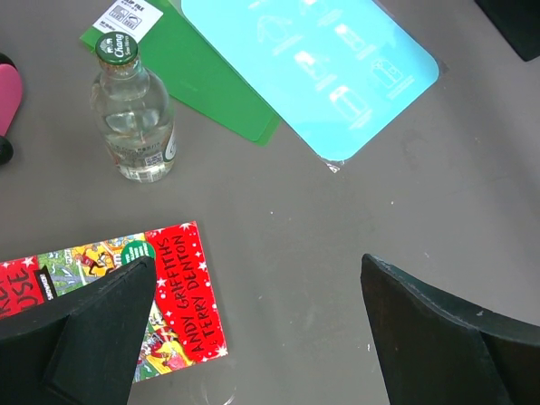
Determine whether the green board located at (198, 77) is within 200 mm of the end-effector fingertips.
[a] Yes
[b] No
[b]

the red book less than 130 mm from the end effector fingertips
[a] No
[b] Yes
[a]

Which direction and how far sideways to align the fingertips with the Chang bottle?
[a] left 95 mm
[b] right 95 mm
[a]

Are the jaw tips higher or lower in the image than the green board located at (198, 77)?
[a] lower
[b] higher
[a]

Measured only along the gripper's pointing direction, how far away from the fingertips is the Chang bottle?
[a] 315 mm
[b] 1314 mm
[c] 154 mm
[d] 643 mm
[c]

